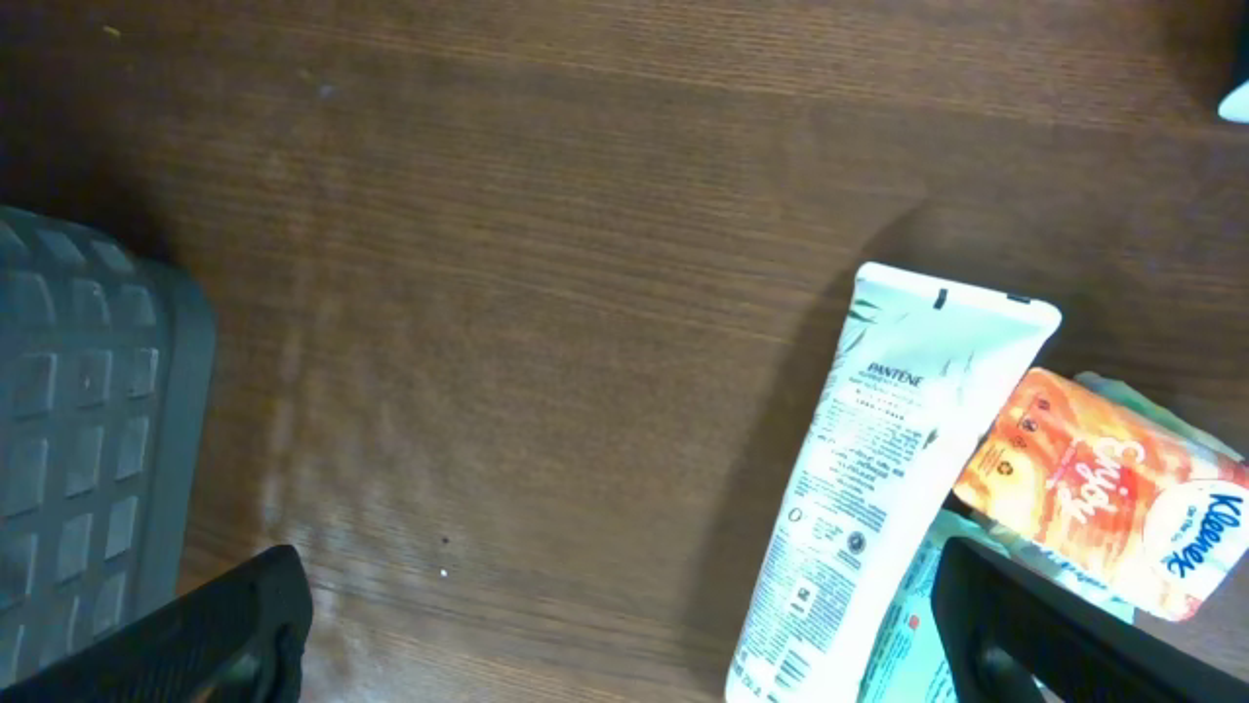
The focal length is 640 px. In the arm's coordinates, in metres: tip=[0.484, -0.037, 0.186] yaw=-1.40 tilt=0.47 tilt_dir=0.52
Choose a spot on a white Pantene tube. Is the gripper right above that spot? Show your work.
White Pantene tube: at (943, 338)
Spot straight below the gripper: (698, 420)
Gap right in the image ≈ 0.092 m
Gap up in the image ≈ 0.037 m
Image right, in the arm's axes = (cos(yaw), sin(yaw)) = (cos(-1.40), sin(-1.40)) = (0.170, -0.985)
Image up, in the arm's axes = (-sin(yaw), cos(yaw)) = (0.985, 0.170)
Move = gap right × image right + gap up × image up = 0.092 × (0.170, -0.985) + 0.037 × (0.985, 0.170) = (0.052, -0.084) m
New position = tip + move = (0.484, -0.037) + (0.052, -0.084) = (0.536, -0.121) m
Length of the move = √(0.052² + (-0.084)²) = 0.099 m
Lined up (within 0.02 m)? 0.099 ≥ 0.02, so no
